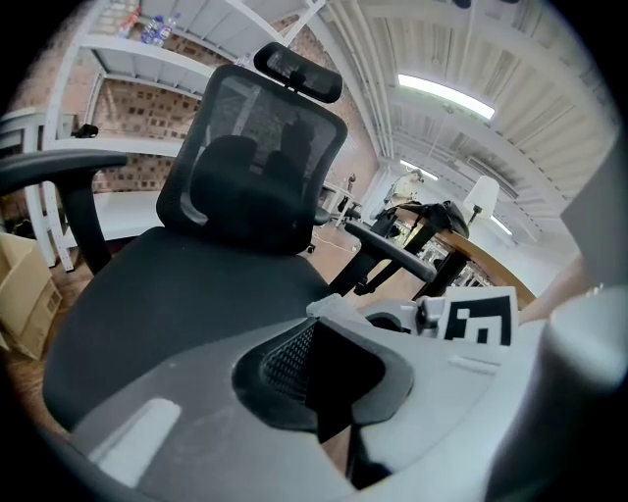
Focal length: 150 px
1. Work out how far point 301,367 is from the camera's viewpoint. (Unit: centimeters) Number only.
8
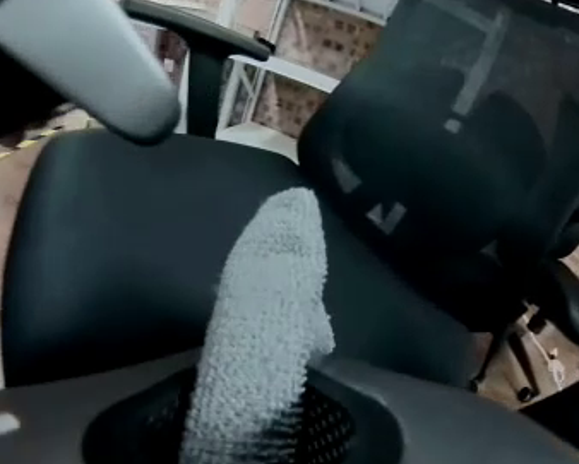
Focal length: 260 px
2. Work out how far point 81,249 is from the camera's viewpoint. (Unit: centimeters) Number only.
15
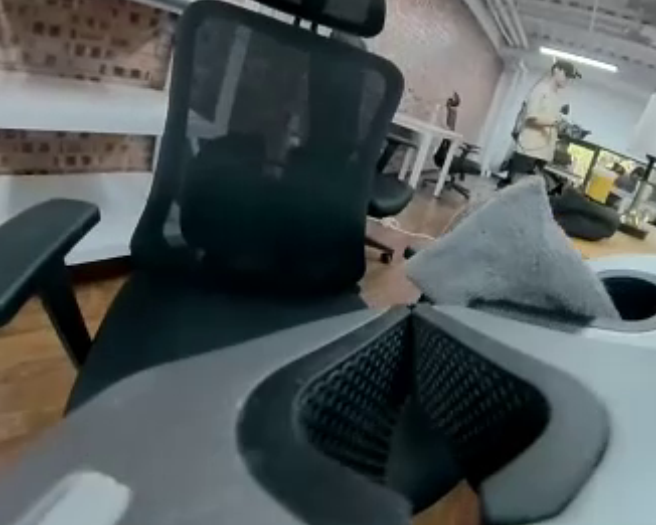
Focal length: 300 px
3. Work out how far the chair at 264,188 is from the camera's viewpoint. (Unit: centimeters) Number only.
61
